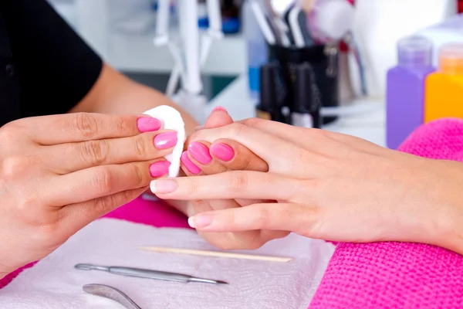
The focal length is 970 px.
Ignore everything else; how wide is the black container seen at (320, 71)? 0.084 metres
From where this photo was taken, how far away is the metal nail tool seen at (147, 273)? 0.775 metres
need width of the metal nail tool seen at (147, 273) 0.006 metres
